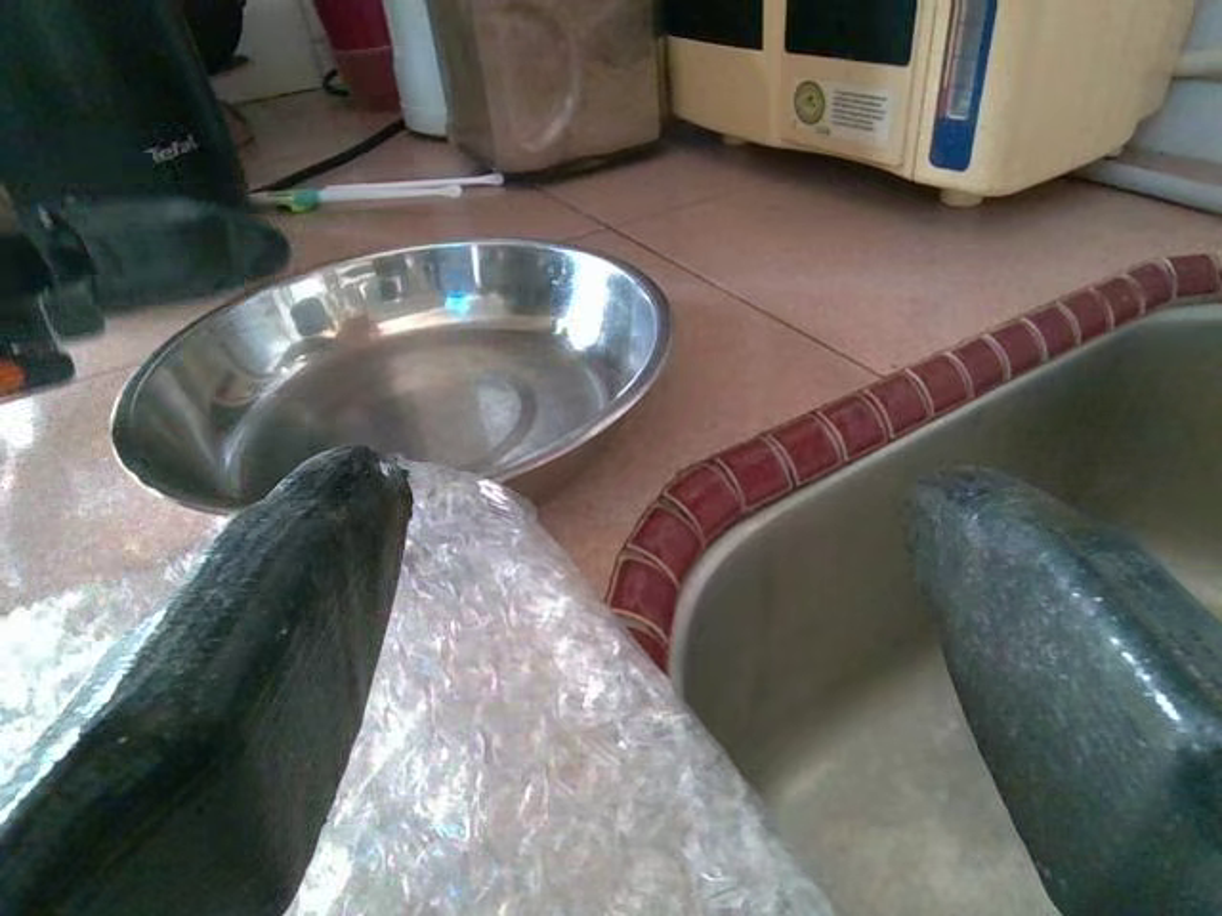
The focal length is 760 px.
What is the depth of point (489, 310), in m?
0.304
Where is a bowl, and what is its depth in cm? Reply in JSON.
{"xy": [400, 352], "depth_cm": 29.8}
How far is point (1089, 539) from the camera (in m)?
0.073
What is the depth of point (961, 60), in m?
0.294
